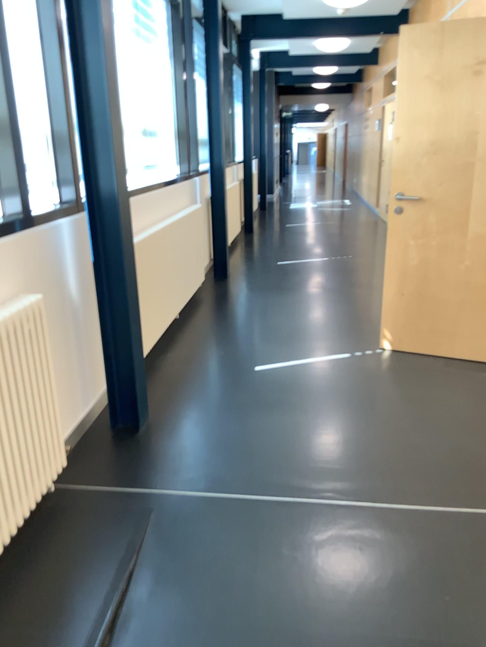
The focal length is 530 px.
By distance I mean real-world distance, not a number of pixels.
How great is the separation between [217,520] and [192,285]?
2.94m

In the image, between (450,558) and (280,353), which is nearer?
(450,558)

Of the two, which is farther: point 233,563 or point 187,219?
point 187,219

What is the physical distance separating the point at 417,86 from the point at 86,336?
7.78 feet

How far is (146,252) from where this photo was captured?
349 cm

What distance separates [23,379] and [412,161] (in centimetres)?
256

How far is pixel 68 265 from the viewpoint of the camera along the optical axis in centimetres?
245

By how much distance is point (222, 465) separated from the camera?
242 centimetres

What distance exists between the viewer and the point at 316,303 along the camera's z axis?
15.4ft

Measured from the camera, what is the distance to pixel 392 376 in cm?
328

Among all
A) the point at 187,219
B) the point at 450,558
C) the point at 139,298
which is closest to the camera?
the point at 450,558

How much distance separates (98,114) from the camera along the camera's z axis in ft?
7.43

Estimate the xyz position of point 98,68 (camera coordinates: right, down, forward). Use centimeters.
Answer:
(-60, -104, 221)

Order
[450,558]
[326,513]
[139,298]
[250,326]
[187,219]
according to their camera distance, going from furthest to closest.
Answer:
1. [187,219]
2. [250,326]
3. [139,298]
4. [326,513]
5. [450,558]

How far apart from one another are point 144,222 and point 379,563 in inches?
100.0

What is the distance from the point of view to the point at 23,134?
2.16 metres

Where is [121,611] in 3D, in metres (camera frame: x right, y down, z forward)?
(-0.38, 0.93, 1.68)

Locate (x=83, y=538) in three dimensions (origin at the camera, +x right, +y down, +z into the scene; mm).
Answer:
(-587, 823, 1970)

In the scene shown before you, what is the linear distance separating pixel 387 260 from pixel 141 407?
73.1 inches

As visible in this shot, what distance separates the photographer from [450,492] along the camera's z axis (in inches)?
85.4

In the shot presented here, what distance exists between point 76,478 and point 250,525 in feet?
2.67

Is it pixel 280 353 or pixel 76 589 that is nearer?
pixel 76 589

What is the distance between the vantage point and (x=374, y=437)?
8.55 ft
